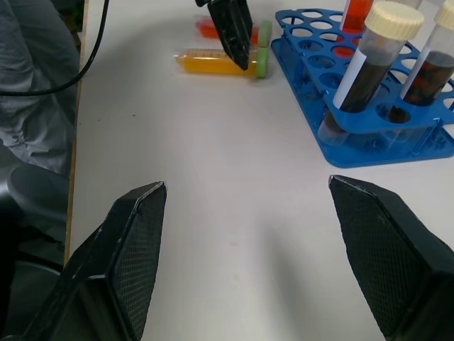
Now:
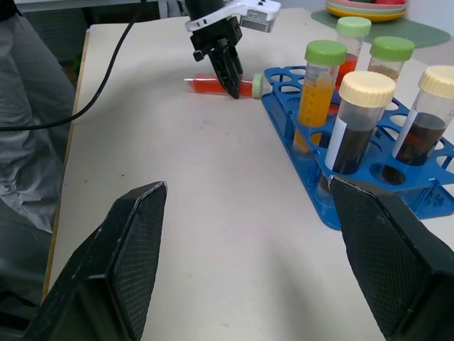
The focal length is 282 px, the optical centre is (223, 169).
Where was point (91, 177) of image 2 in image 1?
[105, 118]
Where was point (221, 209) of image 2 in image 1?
[232, 148]
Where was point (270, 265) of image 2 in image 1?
[278, 196]
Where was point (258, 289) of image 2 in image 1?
[267, 216]
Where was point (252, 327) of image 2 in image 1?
[261, 246]
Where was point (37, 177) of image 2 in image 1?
[44, 129]
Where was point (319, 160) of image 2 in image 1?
[327, 100]
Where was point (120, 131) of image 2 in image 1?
[129, 75]
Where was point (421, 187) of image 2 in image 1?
[425, 126]
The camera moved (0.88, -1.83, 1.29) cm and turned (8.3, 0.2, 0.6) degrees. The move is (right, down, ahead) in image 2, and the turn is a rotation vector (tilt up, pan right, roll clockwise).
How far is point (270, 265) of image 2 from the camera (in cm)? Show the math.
In image 1: (278, 196)
Lens distortion: small
Without the rotation = (278, 196) rotated by (-8.3, -0.2, -0.6) degrees = (279, 237)
Disparity in y = 237 - 265 = -28 px
Pixels from centre = 237 - 169 = 68 px
Depth = (focal length * move down - pixels from centre * move ahead) / disparity = (282 * (-1.83) - 68 * 1.29) / (-28) = (-516.06 - 87.72) / (-28) = -603.78 / (-28) = 21.6 cm
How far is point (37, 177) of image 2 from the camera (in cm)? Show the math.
In image 1: (44, 129)
Lens distortion: small
Without the rotation = (44, 129) rotated by (-8.3, -0.2, -0.6) degrees = (44, 172)
Disparity in x = 44 - 37 = 7 px, too small to triangulate
Depth by eye ~ 78.1 cm
